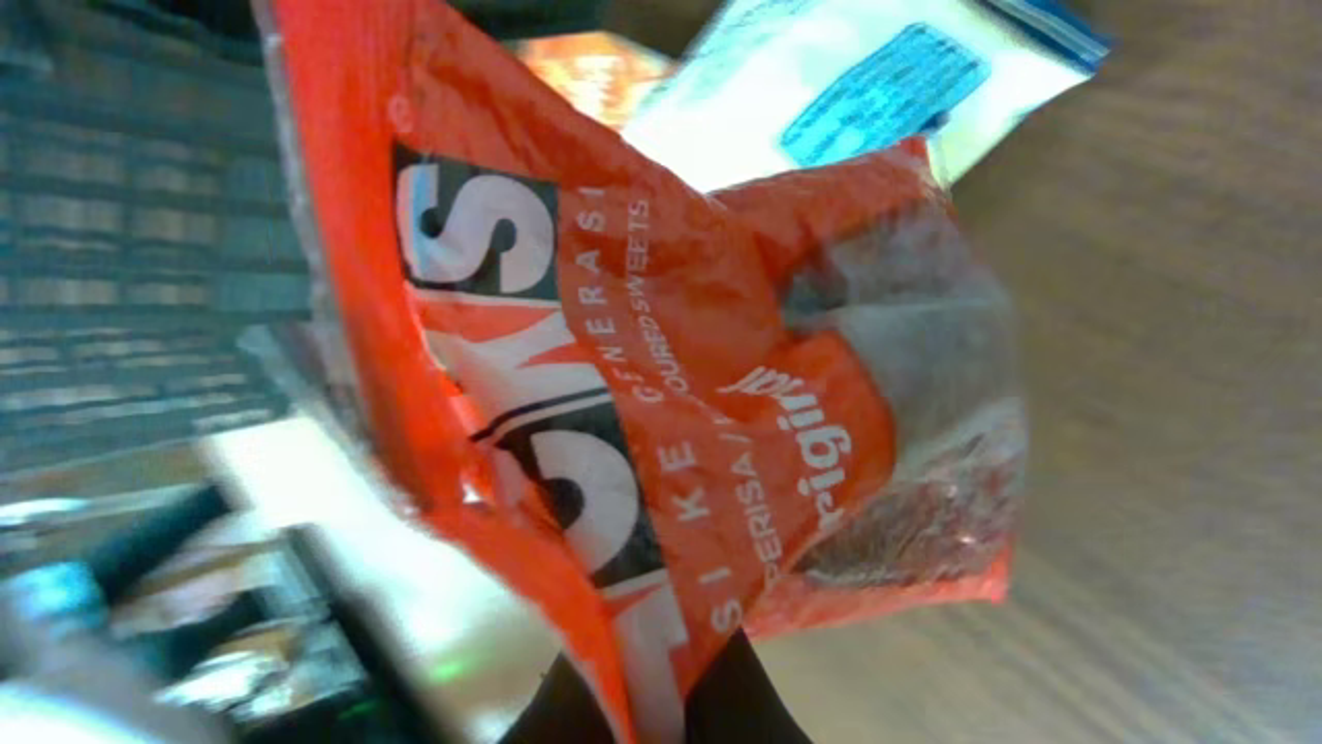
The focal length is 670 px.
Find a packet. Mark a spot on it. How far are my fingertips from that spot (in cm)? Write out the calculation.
Where the fingertips would meet: pixel (653, 615), depth ~ 9.5 cm
Packet: pixel (814, 79), depth ~ 22.1 cm
Forward = object depth - fingertip depth = 22.1 - 9.5 = 12.6 cm
Right of the fingertips ~ 5.3 cm
Down from the fingertips ~ -13.1 cm
Straight-line distance = sqrt(forward**2 + right**2 + down**2) = sqrt(12.6**2 + 5.3**2 + (-13.1)**2) = 18.9 cm
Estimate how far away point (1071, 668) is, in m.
0.22
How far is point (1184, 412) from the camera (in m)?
0.20
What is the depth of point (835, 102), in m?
0.22
